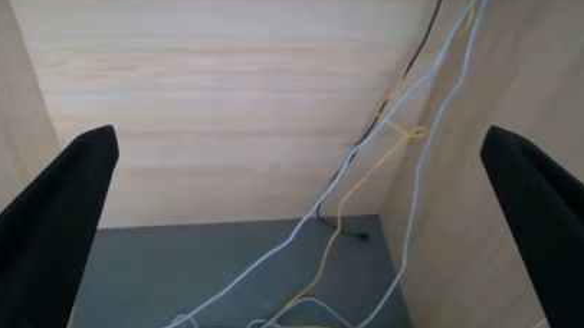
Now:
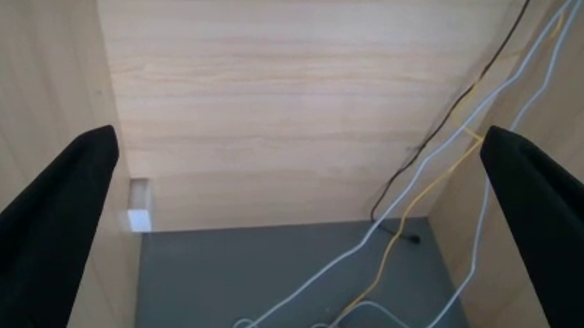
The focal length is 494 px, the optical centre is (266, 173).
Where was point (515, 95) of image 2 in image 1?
[443, 90]
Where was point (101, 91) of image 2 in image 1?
[14, 83]
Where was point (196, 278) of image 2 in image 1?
[138, 272]
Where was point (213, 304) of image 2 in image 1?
[153, 298]
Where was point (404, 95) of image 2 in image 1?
[334, 90]
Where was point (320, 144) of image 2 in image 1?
[255, 139]
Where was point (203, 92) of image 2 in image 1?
[129, 86]
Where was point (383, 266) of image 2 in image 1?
[328, 263]
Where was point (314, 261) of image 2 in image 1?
[258, 257]
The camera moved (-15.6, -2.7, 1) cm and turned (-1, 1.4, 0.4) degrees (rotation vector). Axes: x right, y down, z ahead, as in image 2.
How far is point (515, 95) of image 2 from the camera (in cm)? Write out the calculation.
Same point in image 1: (443, 90)
Lens distortion: small
With the camera's turn undone = (443, 90) rotated by (1, -1.4, -0.4) degrees = (429, 81)
Disparity in x = 429 - 515 = -86 px
Pixels from centre = 429 - 266 = 163 px
Depth = (focal length * move right - pixels from centre * move ahead) / disparity = (494 * (-15.6) - 163 * 1) / (-86) = (-7706.4 - 163) / (-86) = -7869.4 / (-86) = 91.5 cm
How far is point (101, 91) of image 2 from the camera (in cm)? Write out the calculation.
Same point in image 1: (14, 83)
Lens distortion: small
With the camera's turn undone = (14, 83) rotated by (1, -1.4, -0.4) degrees = (-3, 75)
Disparity in x = -3 - 101 = -104 px
Pixels from centre = -3 - 266 = -269 px
Depth = (focal length * move right - pixels from centre * move ahead) / disparity = (494 * (-15.6) - (-269) * 1) / (-104) = (-7706.4 - (-269)) / (-104) = -7437.4 / (-104) = 71.5 cm
